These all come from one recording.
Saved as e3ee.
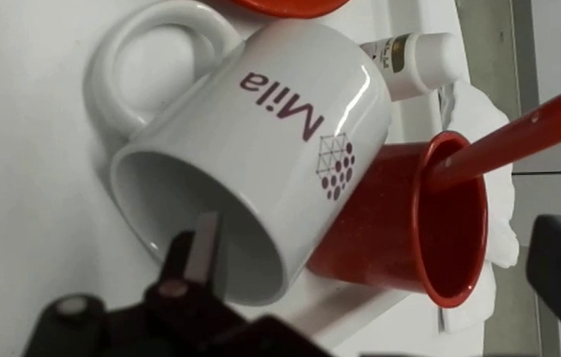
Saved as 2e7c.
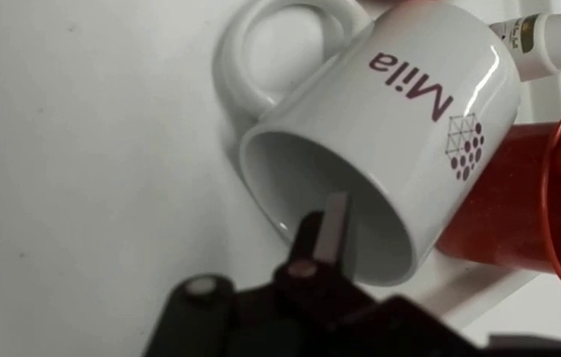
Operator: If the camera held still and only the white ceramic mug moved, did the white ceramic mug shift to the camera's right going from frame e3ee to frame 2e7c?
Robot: yes
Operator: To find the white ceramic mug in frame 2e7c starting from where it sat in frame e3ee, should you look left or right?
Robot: right
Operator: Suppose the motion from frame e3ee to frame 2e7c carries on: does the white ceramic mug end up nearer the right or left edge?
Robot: right
